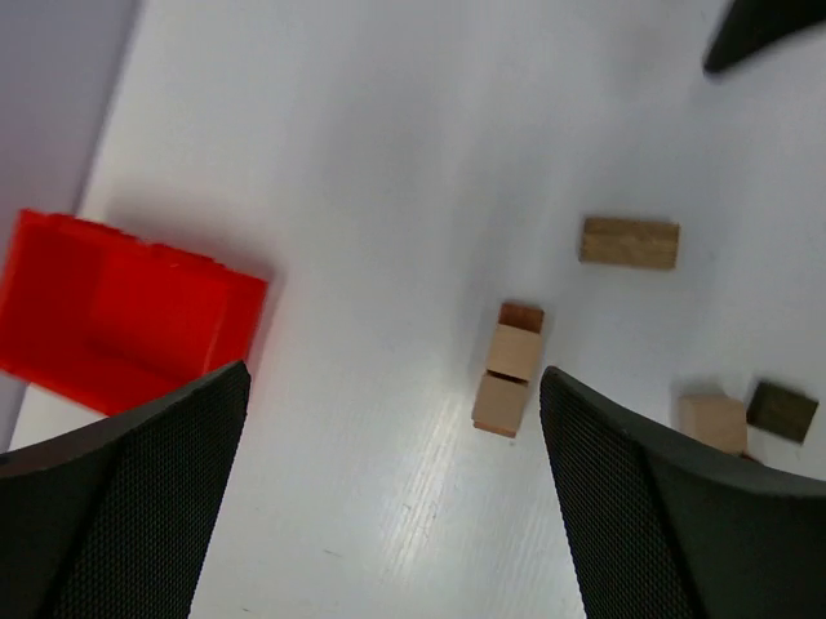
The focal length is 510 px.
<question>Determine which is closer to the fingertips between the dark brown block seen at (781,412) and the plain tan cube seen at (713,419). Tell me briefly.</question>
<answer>closer: the plain tan cube</answer>
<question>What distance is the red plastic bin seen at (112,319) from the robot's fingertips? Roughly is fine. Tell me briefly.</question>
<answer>About 38 cm straight-line.</answer>
